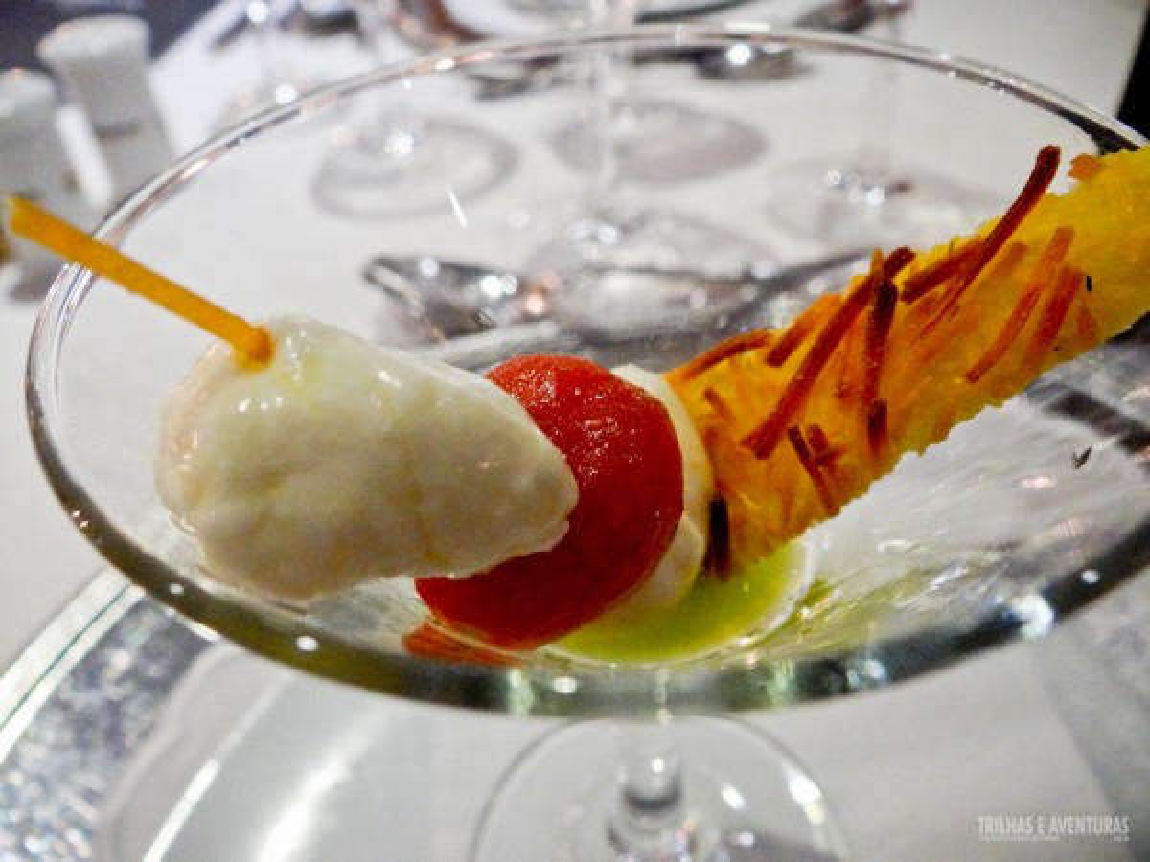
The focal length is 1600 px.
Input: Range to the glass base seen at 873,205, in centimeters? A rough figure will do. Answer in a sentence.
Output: The z-distance from the camera to the glass base seen at 873,205 is 46 cm.
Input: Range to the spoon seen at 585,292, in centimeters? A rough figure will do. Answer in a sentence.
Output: The z-distance from the camera to the spoon seen at 585,292 is 43 cm.
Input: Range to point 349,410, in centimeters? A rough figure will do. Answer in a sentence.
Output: The z-distance from the camera to point 349,410 is 24 cm.
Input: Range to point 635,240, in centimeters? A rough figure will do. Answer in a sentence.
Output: The z-distance from the camera to point 635,240 is 46 cm.
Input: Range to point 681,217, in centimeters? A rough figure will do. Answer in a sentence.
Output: The z-distance from the camera to point 681,217 is 47 cm.
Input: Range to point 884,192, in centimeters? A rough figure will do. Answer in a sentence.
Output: The z-distance from the camera to point 884,192 is 46 cm.
